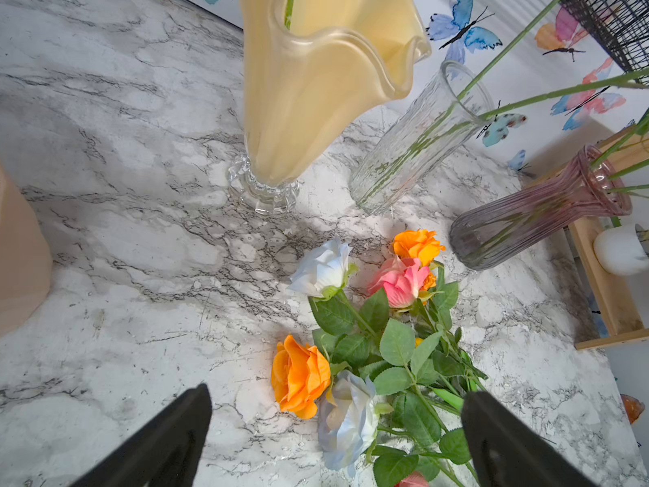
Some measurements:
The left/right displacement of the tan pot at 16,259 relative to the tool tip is 20.3 centimetres left.
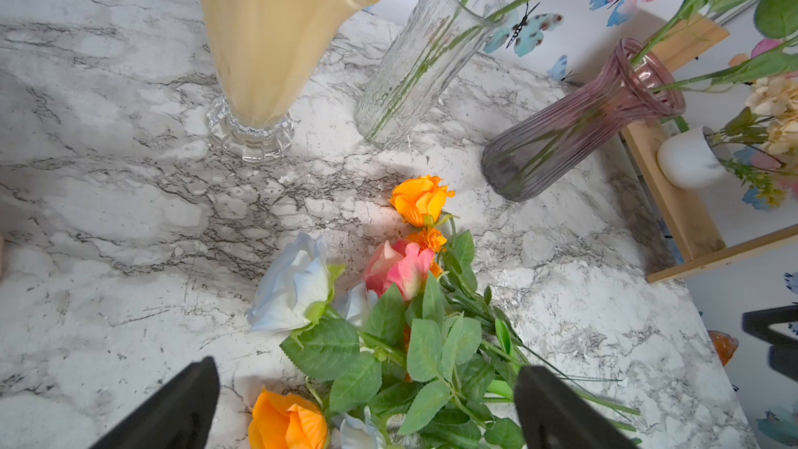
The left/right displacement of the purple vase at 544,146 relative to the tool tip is 22.6 centimetres right.
